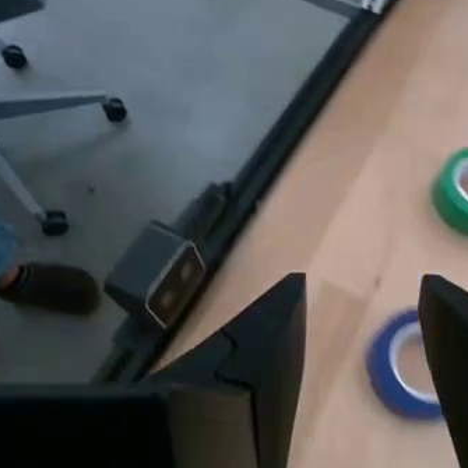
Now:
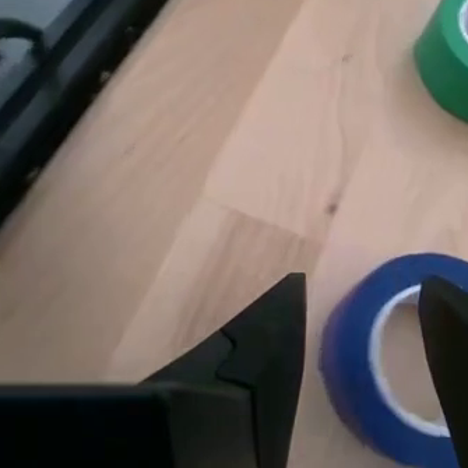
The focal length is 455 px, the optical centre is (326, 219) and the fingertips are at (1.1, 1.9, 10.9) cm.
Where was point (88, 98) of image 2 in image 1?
[247, 216]
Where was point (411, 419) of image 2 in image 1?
[411, 391]
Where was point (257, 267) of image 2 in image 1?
[335, 314]
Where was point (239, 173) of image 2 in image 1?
[327, 261]
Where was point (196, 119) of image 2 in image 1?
[304, 228]
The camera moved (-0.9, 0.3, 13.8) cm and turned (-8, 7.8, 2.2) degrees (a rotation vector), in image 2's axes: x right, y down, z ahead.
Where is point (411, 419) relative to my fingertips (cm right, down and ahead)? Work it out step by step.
In image 1: (411, 391)
Lens distortion: small
Corrected for the turn = (411, 391) rotated by (8, -7.8, -2.2) degrees = (351, 317)
Parallax in y = 317 - 419 = -102 px
Pixels from centre = 317 - 219 = 98 px
Depth = (focal length * move down - pixels from centre * move ahead) / parallax = (455 * 0.3 - 98 * 13.8) / (-102) = (136.5 - 1352.4) / (-102) = -1215.9 / (-102) = 11.9 cm
Right of the camera = (x - centre x) * depth / focal length = (411 - 326) * 11.9 / 455 = 2.2 cm
Down from the camera = (y - centre y) * depth / focal length = (419 - 219) * 11.9 / 455 = 5.2 cm
From the fingertips = (right, down, depth) - fingertips = (2.2, 5.2, 11.9) - (1.1, 1.9, 10.9) = (1.1, 3.3, 1.0) cm
Would closing now pinch that exact spot? no
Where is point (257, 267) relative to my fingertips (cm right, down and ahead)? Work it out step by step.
In image 1: (335, 314)
Lens distortion: small
Corrected for the turn = (335, 314) rotated by (8, -7.8, -2.2) degrees = (276, 250)
Parallax in x = 276 - 257 = 19 px
Pixels from centre = 276 - 326 = -50 px
Depth = (focal length * move right - pixels from centre * move ahead) / parallax = (455 * (-0.9) - (-50) * 13.8) / 19 = (-409.5 - (-690)) / 19 = 280.5 / 19 = 14.8 cm
Right of the camera = (x - centre x) * depth / focal length = (257 - 326) * 14.8 / 455 = -2.2 cm
Down from the camera = (y - centre y) * depth / focal length = (267 - 219) * 14.8 / 455 = 1.6 cm
From the fingertips = (right, down, depth) - fingertips = (-2.2, 1.6, 14.8) - (1.1, 1.9, 10.9) = (-3.3, -0.3, 3.9) cm
Would closing now pinch that exact spot? no
